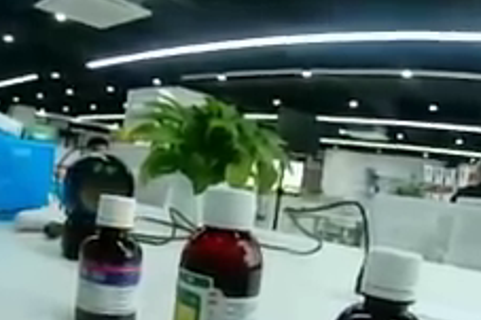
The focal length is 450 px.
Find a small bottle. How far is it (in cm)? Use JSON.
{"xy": [111, 265], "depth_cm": 31.2}
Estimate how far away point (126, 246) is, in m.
0.320
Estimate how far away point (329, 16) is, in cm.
382.1
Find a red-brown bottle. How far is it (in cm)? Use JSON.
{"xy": [217, 286], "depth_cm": 23.9}
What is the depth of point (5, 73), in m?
5.439
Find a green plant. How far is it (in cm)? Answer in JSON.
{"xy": [204, 143], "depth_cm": 97.0}
